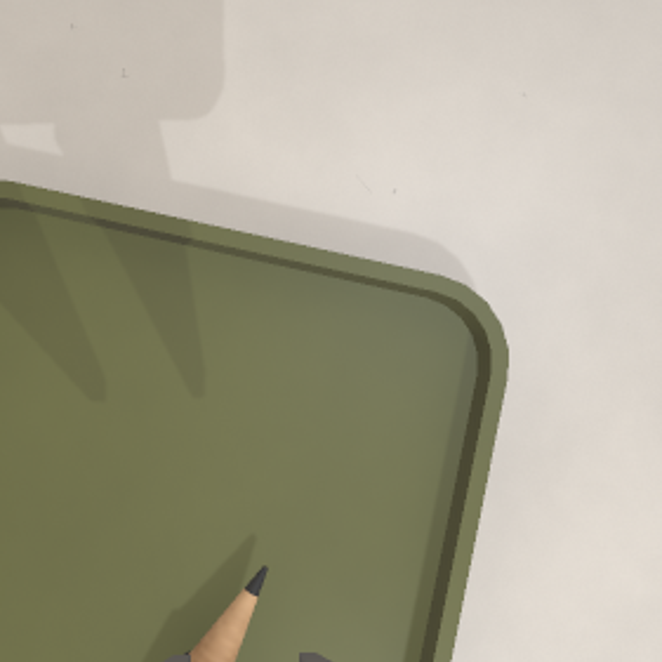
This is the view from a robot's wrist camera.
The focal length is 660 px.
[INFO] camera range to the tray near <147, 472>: 20.2 centimetres
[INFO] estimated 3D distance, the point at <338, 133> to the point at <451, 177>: 4.0 centimetres
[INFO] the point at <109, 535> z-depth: 19.8 centimetres
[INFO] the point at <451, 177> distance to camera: 23.0 centimetres
